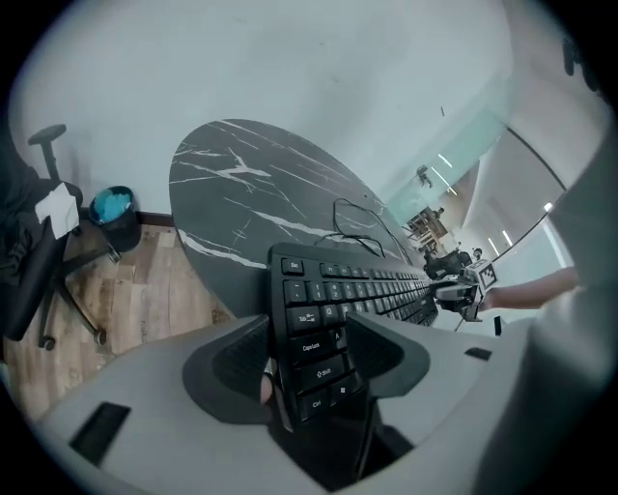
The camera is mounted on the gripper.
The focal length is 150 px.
Q: Where in the image can you see any keys? Return JSON.
A: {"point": [357, 291]}
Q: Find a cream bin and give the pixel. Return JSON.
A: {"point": null}
